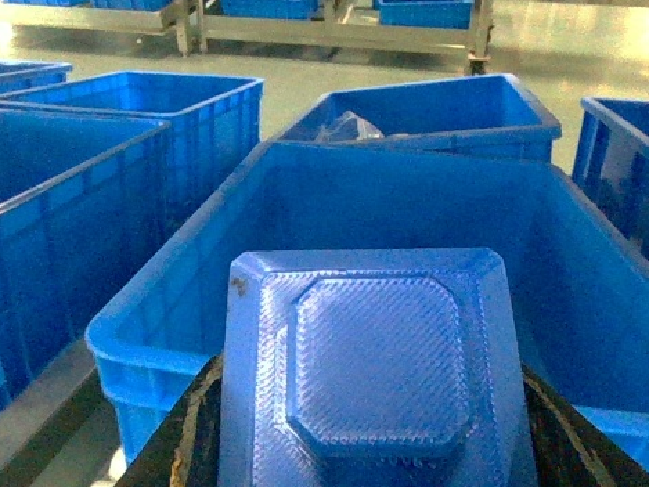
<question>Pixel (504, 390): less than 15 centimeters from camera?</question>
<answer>yep</answer>
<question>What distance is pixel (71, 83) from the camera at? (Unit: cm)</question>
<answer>approx. 98 centimeters</answer>
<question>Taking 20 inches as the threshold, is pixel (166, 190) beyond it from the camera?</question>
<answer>yep</answer>
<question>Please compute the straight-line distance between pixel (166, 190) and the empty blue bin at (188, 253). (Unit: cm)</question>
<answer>approx. 39 centimeters</answer>
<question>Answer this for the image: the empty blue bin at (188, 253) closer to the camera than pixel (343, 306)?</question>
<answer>nope</answer>
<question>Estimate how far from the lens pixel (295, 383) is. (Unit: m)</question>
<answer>approx. 0.07 meters</answer>
